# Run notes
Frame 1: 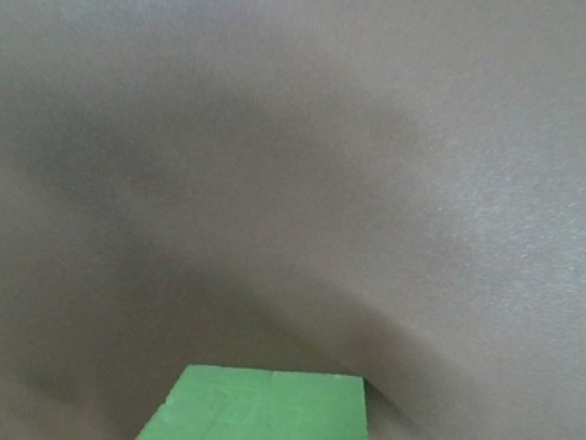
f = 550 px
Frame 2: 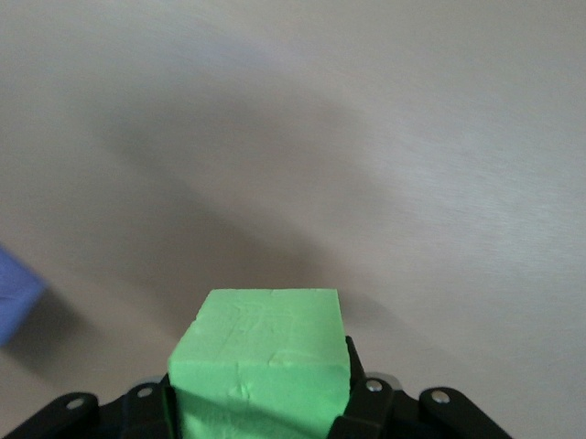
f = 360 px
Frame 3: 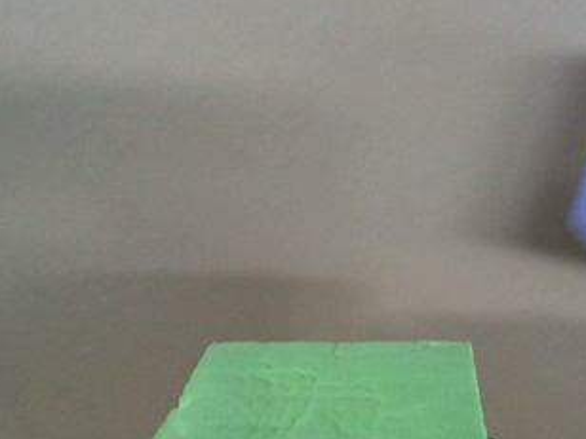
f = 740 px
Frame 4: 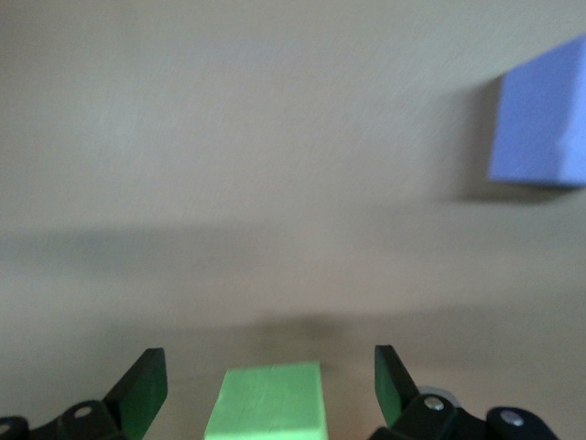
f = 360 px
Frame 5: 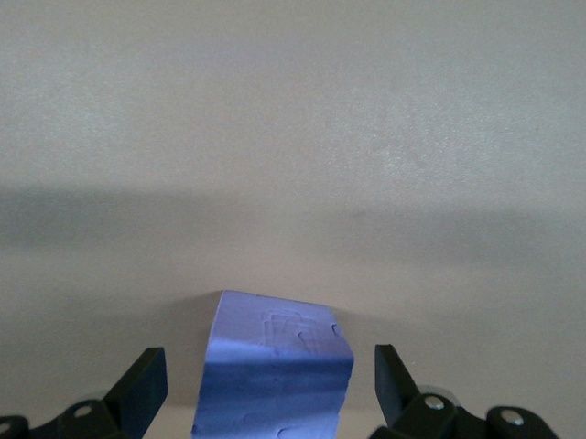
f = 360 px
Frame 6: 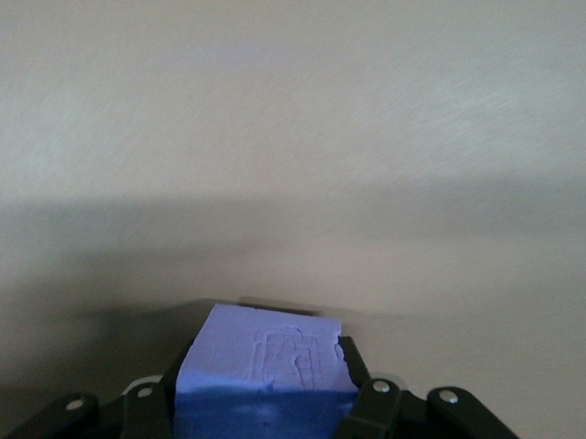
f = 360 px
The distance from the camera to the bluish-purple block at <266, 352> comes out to 131 mm.
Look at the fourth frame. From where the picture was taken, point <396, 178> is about 207 mm away.
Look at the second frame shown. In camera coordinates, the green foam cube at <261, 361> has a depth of 108 mm.
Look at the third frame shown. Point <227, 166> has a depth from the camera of 244 mm.
